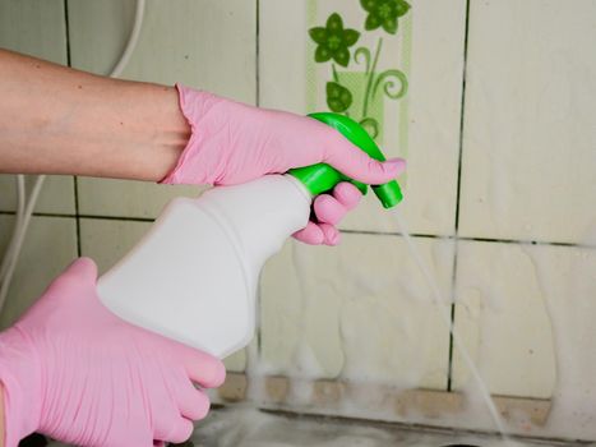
[INFO] the green spray nozzle length (inches): 4.0
[INFO] estimated 3D distance, the pink rubber glove at <272, 151> to the green spray nozzle at <333, 176> (inches): 2.2
[INFO] true width of the beige ceramic tile at <357, 312> (inches): 7.6
[INFO] farther from lens, the white spray bottle at <221, 252> or the beige ceramic tile at <357, 312>: beige ceramic tile
[INFO] the white spray bottle at <221, 252> span across (inches): 4.2
